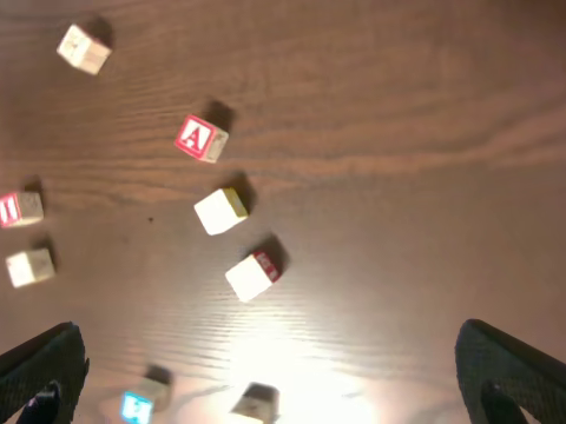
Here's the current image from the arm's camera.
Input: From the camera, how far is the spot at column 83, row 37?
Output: 35 centimetres
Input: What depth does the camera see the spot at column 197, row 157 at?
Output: 33 centimetres
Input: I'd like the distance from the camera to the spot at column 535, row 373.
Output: 7 centimetres
